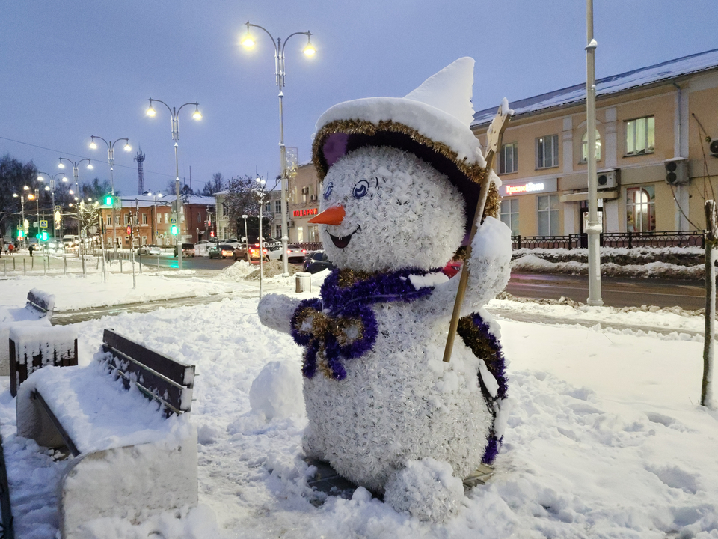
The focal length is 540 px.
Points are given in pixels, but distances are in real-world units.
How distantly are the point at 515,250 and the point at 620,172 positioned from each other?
559 cm

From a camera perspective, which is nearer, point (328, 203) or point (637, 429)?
point (328, 203)

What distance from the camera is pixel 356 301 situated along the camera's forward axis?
10.0 ft

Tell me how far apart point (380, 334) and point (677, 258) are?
767 inches

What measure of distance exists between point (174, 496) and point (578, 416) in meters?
3.12

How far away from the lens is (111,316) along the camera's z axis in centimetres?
969

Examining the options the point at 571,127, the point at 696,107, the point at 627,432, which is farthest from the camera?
the point at 571,127

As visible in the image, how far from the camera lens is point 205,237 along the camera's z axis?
7962cm

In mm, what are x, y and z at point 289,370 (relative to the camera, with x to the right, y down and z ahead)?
(-578, 838, 4473)

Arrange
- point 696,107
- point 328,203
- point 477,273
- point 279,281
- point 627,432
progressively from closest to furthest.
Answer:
point 477,273 < point 328,203 < point 627,432 < point 279,281 < point 696,107

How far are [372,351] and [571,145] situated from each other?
1008 inches

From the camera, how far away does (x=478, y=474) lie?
11.3ft

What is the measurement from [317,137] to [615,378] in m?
3.83

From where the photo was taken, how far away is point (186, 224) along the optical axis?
7681 cm

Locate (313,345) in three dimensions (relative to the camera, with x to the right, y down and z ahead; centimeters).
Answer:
(-27, 45, 322)

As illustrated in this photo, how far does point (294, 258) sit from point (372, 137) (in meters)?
30.3

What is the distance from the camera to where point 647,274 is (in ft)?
61.3

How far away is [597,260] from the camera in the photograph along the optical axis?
10406 millimetres

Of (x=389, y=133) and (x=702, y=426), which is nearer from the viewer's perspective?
(x=389, y=133)

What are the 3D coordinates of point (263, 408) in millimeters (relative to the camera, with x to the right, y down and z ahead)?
(-778, 1132, 4414)

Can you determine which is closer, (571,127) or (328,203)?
(328,203)

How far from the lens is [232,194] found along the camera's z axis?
63.6 m

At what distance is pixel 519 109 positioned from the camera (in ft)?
92.1
